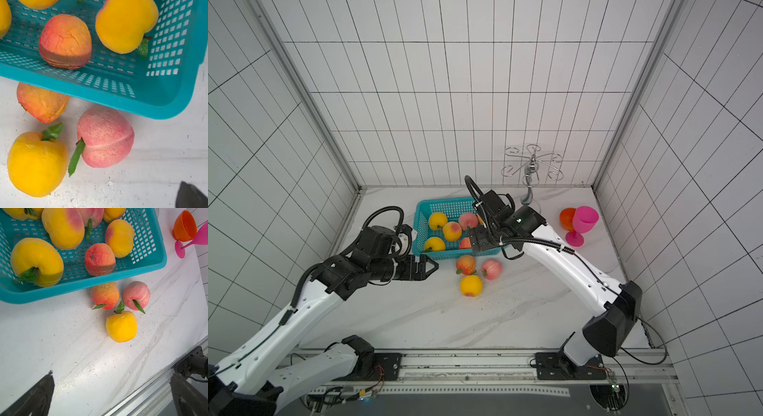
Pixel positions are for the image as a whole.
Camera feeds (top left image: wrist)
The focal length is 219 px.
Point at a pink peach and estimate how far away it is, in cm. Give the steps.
Position in the image: (104, 137)
Opposite edges: (83, 139), (133, 130)
Apparent size = √((133 − 83)² + (139 − 130)²) = 51 px
Physical size ≈ 6.5 cm
Depth = focal length × physical size ÷ apparent size = 219 × 6.5 ÷ 51 = 27.9 cm
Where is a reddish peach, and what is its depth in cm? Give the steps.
Position in the image: (43, 102)
Opposite edges: (17, 98), (63, 111)
Apparent size = √((63 − 17)² + (111 − 98)²) = 48 px
Physical size ≈ 6.3 cm
Depth = focal length × physical size ÷ apparent size = 219 × 6.3 ÷ 48 = 28.7 cm
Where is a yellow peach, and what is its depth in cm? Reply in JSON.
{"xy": [38, 164], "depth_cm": 26.8}
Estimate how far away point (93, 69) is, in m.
0.338
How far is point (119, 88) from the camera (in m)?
0.267
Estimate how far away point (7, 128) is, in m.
0.341
